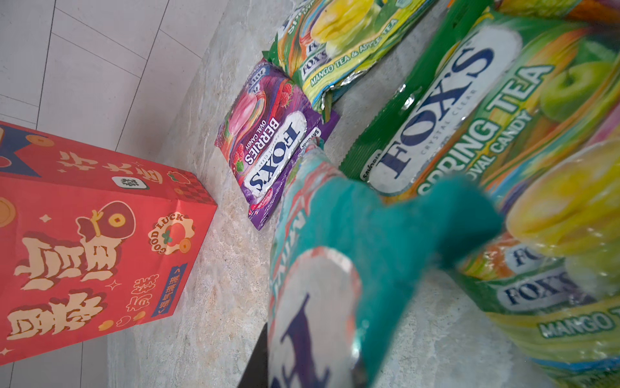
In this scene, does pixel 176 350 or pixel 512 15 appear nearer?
pixel 512 15

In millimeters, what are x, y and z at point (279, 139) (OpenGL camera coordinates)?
(-22, 61, -220)

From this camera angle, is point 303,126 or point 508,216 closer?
point 508,216

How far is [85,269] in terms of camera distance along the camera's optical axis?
247mm

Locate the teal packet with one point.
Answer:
(369, 228)

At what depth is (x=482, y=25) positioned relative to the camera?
0.396 feet

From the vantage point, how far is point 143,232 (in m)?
0.273

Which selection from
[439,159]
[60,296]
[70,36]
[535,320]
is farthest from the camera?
[70,36]

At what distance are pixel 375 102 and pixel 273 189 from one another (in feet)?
0.403

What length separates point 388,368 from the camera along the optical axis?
15.6 cm

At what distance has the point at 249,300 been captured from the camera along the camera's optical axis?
255 mm

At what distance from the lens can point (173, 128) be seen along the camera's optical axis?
481mm

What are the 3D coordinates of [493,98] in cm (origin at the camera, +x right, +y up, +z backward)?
(9.8, 5.1, -11.0)

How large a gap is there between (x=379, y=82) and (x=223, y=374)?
0.346 meters

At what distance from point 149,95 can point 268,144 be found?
41.2 cm

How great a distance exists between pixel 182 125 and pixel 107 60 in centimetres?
15.7

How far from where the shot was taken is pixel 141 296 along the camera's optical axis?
1.035ft

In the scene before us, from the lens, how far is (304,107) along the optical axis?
0.204 m
